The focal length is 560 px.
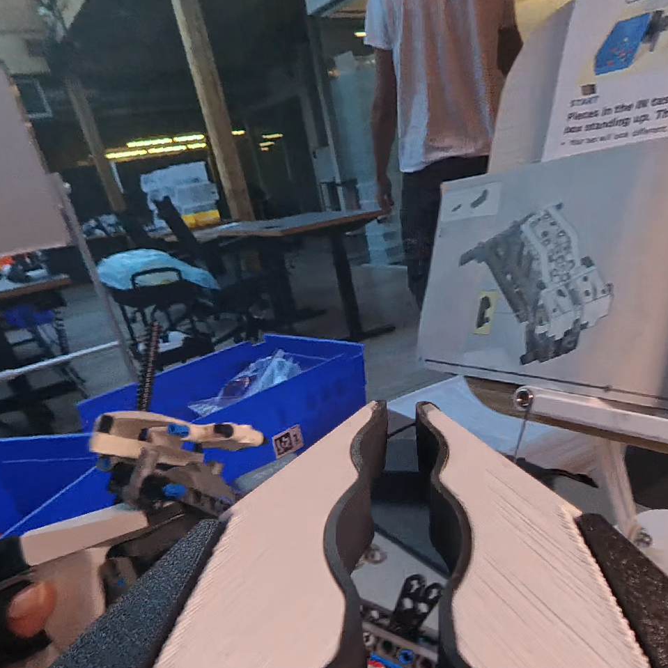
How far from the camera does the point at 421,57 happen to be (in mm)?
1958

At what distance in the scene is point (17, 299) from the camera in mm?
2915

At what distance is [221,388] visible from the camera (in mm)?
814

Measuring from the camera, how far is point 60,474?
614mm

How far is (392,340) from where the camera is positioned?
3649mm

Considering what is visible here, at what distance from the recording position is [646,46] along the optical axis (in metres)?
0.305

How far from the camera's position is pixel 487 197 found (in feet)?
1.232

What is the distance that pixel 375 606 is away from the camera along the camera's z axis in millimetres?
382
